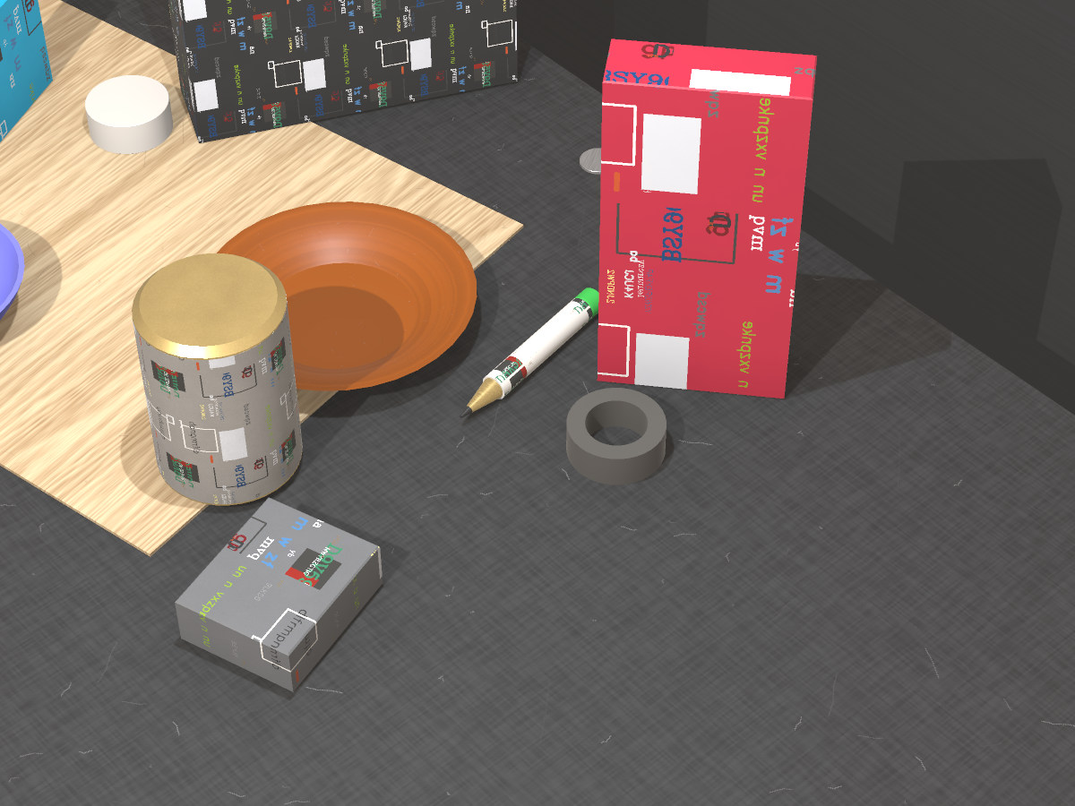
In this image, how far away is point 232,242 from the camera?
1.31 m

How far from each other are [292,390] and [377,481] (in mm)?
70

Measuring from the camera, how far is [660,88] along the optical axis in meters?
1.12

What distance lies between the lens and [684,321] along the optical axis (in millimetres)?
1222

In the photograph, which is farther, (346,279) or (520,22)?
(520,22)

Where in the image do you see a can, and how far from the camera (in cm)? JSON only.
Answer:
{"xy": [219, 378], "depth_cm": 113.0}

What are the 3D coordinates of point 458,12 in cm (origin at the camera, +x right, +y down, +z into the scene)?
(-4.6, -22.7, 139.2)

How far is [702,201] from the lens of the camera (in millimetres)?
1164

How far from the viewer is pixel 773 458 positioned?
48.09 inches

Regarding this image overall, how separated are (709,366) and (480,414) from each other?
0.400ft

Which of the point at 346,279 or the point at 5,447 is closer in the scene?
the point at 5,447

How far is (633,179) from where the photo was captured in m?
1.16

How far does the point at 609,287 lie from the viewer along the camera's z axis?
121.3cm

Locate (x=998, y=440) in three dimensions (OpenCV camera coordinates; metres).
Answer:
(0.237, 0.019, 1.230)

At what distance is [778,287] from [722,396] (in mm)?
82

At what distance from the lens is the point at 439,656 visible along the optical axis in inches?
44.54

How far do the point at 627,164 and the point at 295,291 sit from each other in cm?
23.7

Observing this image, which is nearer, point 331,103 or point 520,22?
point 331,103
